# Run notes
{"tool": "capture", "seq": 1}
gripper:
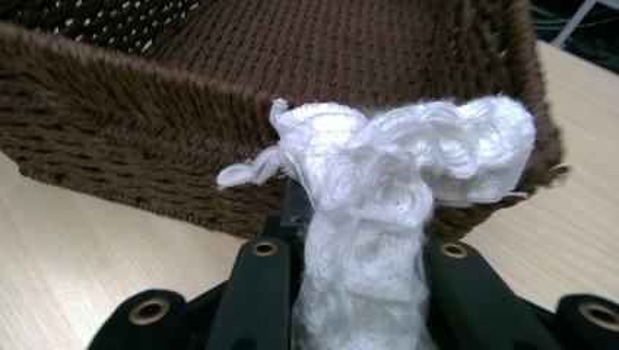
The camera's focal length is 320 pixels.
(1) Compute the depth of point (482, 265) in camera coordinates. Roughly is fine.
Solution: 7 centimeters
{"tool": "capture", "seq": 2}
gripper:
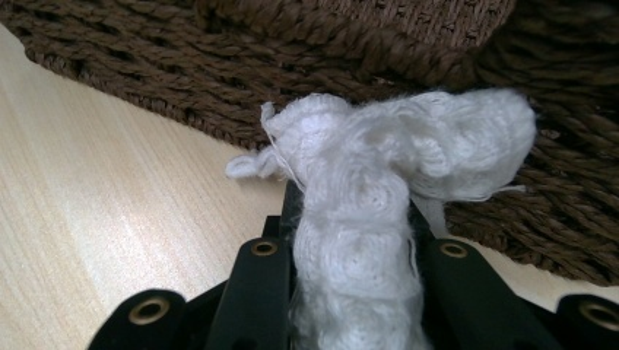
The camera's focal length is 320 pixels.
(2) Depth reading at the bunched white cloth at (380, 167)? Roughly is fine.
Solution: 7 centimeters
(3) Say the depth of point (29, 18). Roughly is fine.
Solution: 12 centimeters
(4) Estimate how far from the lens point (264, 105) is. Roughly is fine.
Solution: 9 centimeters
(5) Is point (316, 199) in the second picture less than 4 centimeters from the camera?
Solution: no
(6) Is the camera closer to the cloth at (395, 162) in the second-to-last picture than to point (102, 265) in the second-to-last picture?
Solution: yes
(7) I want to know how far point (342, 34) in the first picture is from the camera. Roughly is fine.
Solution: 33 centimeters
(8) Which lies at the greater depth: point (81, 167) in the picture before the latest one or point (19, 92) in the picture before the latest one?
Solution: point (81, 167) in the picture before the latest one
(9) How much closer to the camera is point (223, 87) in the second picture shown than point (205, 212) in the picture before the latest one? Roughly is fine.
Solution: 8 centimeters
